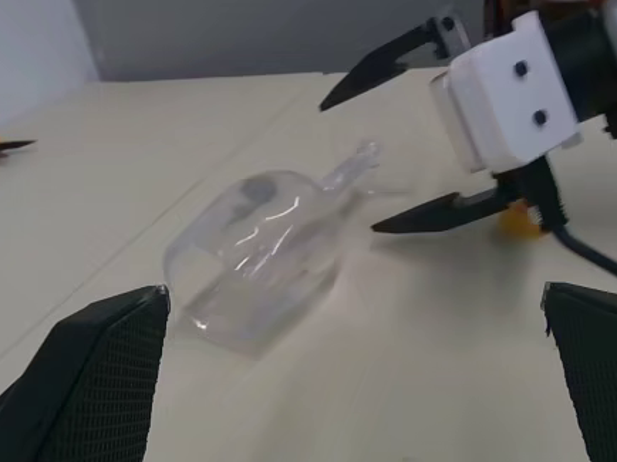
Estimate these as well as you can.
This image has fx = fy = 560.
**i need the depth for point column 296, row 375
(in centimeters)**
27.8

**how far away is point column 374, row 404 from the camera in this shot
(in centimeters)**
25.6

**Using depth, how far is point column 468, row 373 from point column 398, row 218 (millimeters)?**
105

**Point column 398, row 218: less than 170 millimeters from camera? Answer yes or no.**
No

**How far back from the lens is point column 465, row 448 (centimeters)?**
22.8

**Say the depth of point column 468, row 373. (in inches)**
10.3

